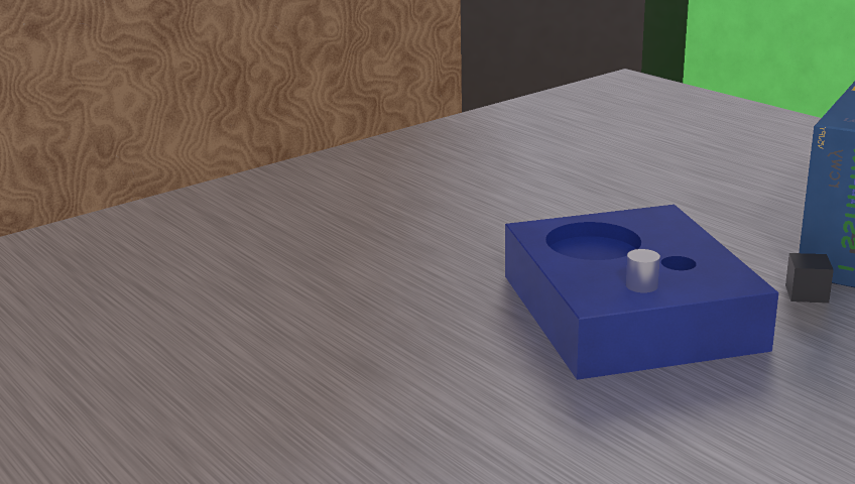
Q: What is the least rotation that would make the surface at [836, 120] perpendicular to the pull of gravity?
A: 0 deg
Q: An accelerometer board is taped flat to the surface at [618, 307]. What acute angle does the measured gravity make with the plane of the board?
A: 89 deg
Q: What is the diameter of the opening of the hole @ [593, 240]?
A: 4.5 centimetres
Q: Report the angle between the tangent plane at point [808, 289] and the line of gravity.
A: 0 deg
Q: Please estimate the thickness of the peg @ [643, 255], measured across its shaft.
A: 1.4 centimetres
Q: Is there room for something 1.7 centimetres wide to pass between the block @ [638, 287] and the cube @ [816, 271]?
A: yes
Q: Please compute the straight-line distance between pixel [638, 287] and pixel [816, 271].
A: 10.1 centimetres
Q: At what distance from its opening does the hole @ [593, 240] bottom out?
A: 0.8 centimetres
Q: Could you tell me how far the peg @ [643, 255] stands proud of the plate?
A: 1.4 centimetres
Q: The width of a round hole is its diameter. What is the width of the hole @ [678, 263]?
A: 1.5 centimetres
